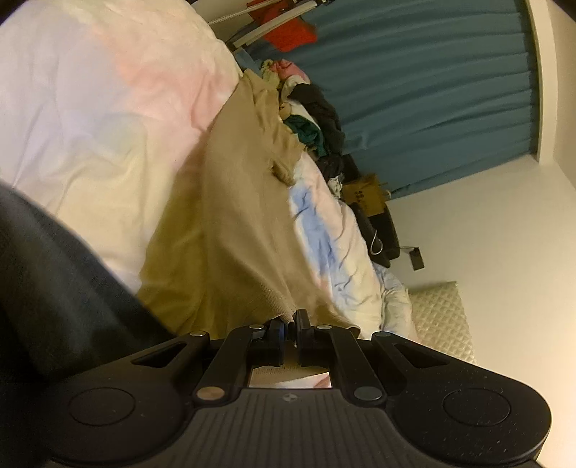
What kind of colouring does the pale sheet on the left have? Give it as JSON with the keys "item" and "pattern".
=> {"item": "pale sheet", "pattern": "soft, blurry pastel patches"}
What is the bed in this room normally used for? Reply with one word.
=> Sleeping
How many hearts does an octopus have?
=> An octopus has three hearts.
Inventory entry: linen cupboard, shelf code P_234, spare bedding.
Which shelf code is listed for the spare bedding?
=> Shelf code P_234
Need depth of the spot at pixel (413, 136) from the camera.
=> Approximately 1.72 m.
depth check: the spot at pixel (465, 108) beyond the spot at pixel (250, 31)? Return a boolean.
=> True
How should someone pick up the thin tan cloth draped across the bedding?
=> Pinch a loose fold and lift gently.
So how far away from us is the bed seen at (90, 108) in this picture?
=> Estimated at 0.19 m.
Farther one, the spot at pixel (157, 272) or the spot at pixel (389, 250)?
=> the spot at pixel (389, 250)
